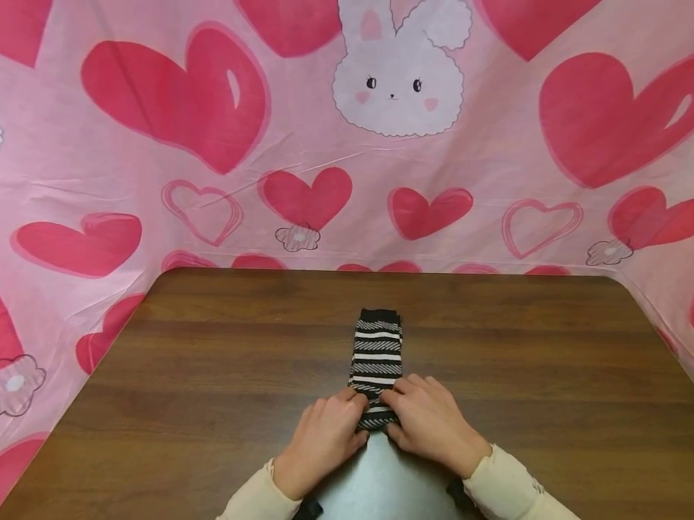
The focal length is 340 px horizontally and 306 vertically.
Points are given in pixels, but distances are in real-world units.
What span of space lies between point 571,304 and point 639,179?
282 millimetres

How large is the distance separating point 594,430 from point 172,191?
81.1 centimetres

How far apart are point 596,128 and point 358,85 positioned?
0.352 meters

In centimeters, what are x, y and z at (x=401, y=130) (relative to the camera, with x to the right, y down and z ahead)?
(8.1, -21.3, 48.7)

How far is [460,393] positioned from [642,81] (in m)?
0.556

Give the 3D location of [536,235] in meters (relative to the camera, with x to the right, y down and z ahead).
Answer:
(0.370, -0.054, 0.626)

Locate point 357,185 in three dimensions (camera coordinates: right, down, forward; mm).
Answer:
(20, -141, 570)

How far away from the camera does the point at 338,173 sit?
560 millimetres

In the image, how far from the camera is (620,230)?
0.593 meters

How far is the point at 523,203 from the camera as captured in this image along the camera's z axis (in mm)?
573

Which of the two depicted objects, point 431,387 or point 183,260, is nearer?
point 431,387

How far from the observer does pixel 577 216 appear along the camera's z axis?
58.5 cm

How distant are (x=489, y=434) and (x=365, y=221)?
43.2cm

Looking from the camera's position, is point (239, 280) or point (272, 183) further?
point (239, 280)

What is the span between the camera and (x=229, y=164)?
55.6 cm

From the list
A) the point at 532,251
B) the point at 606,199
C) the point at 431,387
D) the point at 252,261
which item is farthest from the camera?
the point at 252,261

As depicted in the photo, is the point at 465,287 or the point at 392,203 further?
the point at 465,287

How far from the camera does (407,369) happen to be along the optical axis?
561 millimetres

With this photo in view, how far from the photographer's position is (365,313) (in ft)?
2.085

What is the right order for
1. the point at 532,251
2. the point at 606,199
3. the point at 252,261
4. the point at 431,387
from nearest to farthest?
the point at 431,387 → the point at 606,199 → the point at 532,251 → the point at 252,261

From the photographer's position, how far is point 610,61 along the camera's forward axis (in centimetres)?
39.7

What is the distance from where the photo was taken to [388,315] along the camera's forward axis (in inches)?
24.68

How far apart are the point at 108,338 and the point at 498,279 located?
0.776m
